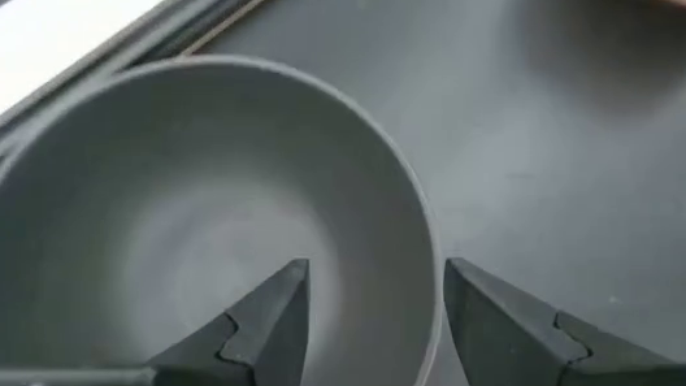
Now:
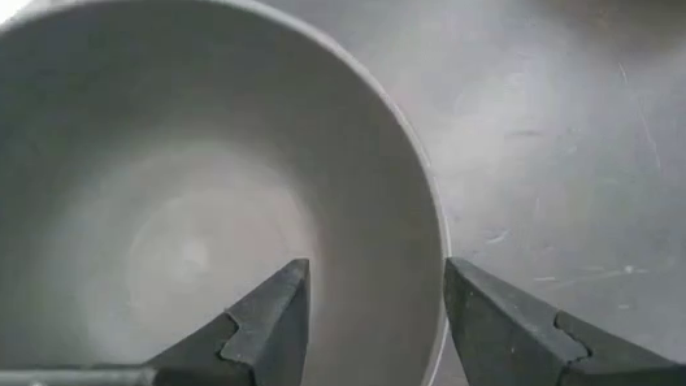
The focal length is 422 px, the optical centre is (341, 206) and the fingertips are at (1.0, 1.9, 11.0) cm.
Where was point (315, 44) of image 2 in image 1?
[328, 99]
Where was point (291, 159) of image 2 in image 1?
[308, 189]
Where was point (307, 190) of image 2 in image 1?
[325, 217]
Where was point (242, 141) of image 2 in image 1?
[271, 172]
